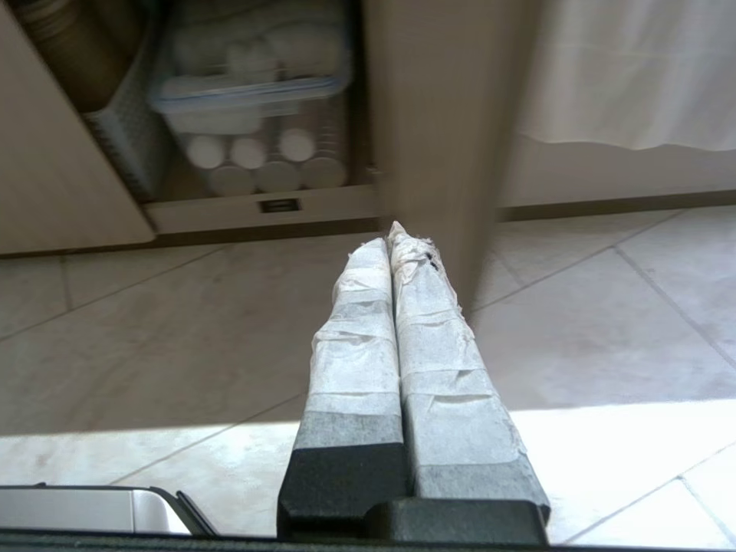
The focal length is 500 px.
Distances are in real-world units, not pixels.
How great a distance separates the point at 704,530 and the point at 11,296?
3.848 feet

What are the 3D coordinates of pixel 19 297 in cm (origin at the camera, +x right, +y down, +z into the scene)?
(-65.9, 4.1, 90.4)

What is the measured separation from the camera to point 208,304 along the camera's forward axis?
0.87m

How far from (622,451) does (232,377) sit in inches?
23.04

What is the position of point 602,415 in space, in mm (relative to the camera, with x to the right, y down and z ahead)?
(341, 203, 725)

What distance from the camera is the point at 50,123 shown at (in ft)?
2.19

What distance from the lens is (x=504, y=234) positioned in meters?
0.92

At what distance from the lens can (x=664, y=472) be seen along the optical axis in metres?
0.68

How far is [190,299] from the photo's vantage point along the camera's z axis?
881 millimetres

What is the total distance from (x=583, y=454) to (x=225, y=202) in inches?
27.13

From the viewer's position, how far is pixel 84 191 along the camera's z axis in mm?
780

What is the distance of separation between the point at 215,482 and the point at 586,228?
2.509ft

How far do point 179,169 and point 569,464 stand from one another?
827 mm

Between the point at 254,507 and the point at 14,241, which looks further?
the point at 14,241

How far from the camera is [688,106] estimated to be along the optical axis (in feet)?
2.30

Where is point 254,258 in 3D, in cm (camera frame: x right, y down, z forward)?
(-21.3, -3.3, 92.5)

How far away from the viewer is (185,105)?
0.71 meters

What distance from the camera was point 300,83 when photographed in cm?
69.6

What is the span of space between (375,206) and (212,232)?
31.9 cm

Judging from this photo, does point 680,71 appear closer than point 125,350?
Yes
